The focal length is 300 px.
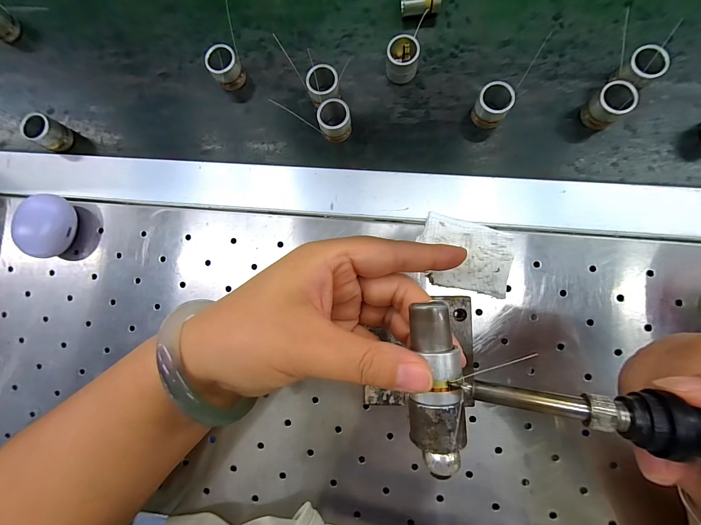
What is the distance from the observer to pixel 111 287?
267 mm

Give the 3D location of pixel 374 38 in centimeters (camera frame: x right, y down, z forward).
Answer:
(2.1, -19.0, 25.9)

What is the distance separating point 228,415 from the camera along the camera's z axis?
165 mm

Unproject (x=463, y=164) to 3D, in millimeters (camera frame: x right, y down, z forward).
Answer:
(90, -78, 242)

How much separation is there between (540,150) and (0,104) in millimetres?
473

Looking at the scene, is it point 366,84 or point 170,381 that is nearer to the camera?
point 170,381

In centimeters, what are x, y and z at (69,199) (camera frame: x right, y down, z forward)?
(-23.4, -5.3, 25.4)

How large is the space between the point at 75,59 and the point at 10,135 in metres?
0.091

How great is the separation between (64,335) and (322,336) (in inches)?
10.35

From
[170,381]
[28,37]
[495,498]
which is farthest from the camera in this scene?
[28,37]

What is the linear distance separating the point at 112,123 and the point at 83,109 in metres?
0.033

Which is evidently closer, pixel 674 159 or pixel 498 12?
pixel 674 159

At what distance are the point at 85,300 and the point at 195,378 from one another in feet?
0.616

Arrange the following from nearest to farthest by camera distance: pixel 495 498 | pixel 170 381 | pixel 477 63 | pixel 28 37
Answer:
pixel 170 381 → pixel 495 498 → pixel 477 63 → pixel 28 37

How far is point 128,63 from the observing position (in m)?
0.273

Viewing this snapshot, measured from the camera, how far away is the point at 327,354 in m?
0.131

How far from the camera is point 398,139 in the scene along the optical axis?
0.816ft

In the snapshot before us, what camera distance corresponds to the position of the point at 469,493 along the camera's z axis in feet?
0.724

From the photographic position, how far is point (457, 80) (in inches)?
9.77

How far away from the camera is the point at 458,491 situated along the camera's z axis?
0.726ft

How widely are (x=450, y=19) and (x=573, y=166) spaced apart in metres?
0.158

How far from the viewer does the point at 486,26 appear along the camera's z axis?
9.87 inches

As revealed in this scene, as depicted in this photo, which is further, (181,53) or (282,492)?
(181,53)
